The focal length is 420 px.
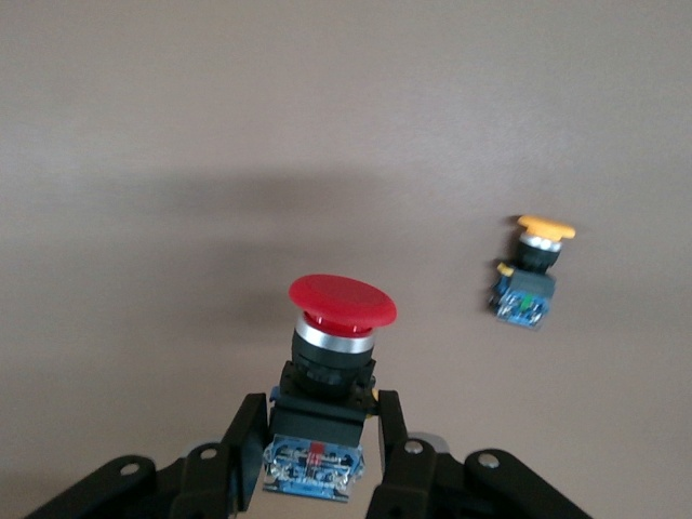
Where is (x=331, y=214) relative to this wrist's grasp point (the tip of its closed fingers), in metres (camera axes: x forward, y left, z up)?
(0.157, 0.002, 0.095)

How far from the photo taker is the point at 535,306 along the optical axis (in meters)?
0.301

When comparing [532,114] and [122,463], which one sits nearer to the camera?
[122,463]

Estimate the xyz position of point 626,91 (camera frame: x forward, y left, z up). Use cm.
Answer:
(29.2, -19.6, 12.0)

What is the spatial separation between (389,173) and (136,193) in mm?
197

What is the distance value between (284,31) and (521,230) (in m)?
0.226

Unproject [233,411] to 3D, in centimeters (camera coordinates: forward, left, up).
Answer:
(36.2, 10.0, -13.0)

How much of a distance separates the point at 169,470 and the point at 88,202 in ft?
0.933

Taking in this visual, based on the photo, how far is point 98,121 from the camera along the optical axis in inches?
12.36

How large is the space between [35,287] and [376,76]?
324 millimetres

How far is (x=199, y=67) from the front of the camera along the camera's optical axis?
0.992ft

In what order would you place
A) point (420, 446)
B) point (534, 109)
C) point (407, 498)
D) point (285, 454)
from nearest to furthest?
1. point (407, 498)
2. point (420, 446)
3. point (285, 454)
4. point (534, 109)

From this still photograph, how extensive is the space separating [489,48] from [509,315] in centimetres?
19.0

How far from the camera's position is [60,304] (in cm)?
34.7

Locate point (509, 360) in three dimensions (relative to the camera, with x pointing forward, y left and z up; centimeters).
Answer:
(34.0, -13.2, -8.1)

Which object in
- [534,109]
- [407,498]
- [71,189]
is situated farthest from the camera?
[71,189]

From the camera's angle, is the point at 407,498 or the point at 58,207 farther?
the point at 58,207

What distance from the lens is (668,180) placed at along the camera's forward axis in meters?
0.304

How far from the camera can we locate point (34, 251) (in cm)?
33.8

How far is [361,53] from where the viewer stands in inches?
11.62

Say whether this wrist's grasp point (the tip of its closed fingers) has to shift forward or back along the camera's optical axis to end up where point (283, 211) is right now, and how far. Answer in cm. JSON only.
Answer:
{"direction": "forward", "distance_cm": 15.9}

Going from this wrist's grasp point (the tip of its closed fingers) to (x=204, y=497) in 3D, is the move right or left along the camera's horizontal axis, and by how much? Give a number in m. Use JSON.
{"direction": "left", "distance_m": 0.020}

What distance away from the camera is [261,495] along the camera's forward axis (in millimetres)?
379

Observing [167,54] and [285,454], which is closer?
[285,454]

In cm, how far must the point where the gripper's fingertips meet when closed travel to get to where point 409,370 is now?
19.4

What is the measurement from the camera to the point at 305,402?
0.470 feet

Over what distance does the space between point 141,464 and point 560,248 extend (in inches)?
11.08
